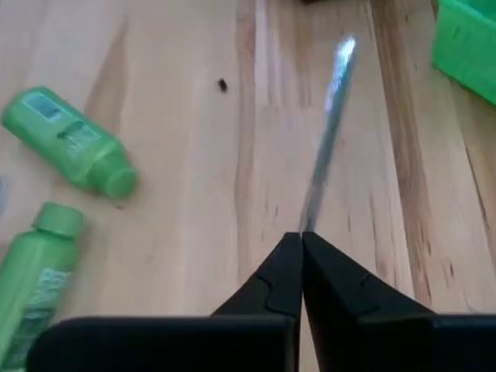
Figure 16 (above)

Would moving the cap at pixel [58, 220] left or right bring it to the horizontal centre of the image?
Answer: Right
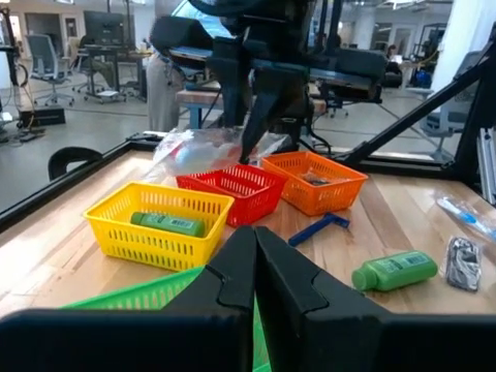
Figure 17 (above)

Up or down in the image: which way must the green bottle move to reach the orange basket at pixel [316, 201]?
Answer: Up
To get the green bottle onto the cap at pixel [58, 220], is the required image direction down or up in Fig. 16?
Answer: Up
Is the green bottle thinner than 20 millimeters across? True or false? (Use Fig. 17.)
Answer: False
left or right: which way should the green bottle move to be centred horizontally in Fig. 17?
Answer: Left
